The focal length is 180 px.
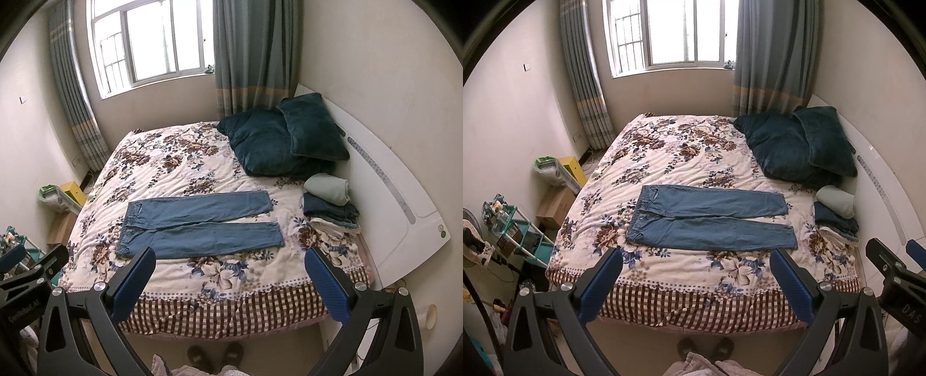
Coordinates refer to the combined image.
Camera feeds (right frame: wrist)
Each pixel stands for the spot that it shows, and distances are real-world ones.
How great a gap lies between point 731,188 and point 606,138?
1.92 metres

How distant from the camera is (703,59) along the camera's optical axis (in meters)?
1.56

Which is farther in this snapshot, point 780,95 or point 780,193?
point 780,95

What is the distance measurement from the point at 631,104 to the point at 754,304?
2315mm

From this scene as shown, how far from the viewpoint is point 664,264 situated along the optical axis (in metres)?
0.77

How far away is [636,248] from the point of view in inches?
32.16

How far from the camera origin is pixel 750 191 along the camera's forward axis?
1.06 metres

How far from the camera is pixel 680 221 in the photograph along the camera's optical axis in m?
0.92

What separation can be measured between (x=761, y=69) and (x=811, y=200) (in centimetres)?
137.9

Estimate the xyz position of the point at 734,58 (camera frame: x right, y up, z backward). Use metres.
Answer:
(0.432, 1.525, -1.502)

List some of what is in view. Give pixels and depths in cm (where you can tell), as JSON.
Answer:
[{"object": "floral bedspread", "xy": [683, 150], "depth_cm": 133.2}, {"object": "teal rack", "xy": [518, 234]}, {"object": "yellow box", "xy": [572, 168], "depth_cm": 155.2}, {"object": "cardboard box", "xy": [556, 205], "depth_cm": 131.5}]

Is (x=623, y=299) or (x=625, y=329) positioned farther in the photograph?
(x=625, y=329)

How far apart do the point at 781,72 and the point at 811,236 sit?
1.62 metres

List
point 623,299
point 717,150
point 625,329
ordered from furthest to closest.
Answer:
1. point 717,150
2. point 625,329
3. point 623,299

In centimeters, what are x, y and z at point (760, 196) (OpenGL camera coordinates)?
(39.2, 0.2, -103.9)

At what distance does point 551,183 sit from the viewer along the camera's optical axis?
4.559ft

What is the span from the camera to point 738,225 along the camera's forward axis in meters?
0.91

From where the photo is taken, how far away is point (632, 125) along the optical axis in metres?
1.65
